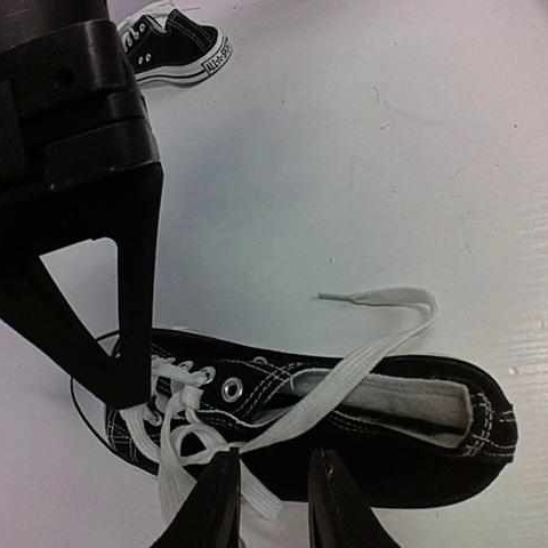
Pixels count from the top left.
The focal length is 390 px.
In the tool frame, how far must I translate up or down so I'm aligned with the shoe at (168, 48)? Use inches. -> 5.5 inches up
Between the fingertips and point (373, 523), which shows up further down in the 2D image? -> point (373, 523)
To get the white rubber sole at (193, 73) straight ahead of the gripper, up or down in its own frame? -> up
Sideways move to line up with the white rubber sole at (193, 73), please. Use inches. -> 3.3 inches to the left
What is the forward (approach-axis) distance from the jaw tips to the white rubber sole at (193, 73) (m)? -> 0.322 meters
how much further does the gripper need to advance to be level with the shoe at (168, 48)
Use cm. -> 33.4 centimeters
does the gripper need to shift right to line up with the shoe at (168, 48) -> no
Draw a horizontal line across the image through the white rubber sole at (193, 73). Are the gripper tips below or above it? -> below
